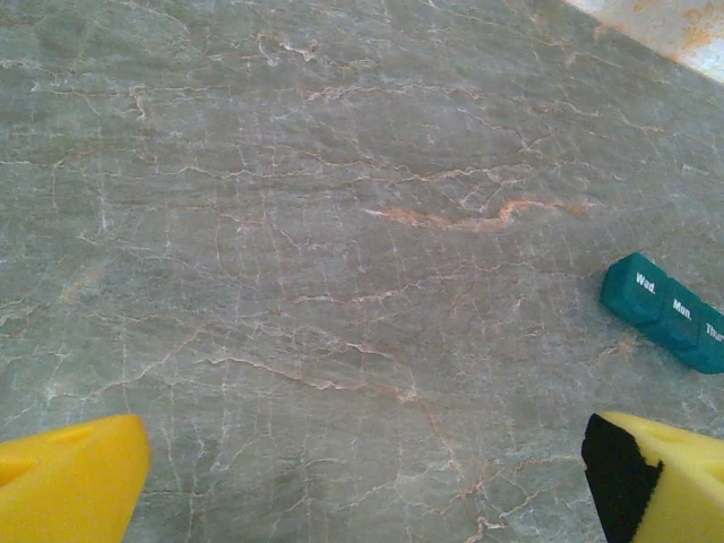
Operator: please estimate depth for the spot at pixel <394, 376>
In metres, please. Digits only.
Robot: 0.22
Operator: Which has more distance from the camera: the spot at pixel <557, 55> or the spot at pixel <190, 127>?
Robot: spot at pixel <557, 55>
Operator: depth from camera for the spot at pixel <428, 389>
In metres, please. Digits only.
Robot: 0.22
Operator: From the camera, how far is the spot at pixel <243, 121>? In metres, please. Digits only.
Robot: 0.25
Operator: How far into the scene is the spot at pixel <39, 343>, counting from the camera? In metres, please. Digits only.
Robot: 0.17
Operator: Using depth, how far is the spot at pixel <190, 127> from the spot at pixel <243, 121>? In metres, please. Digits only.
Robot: 0.03
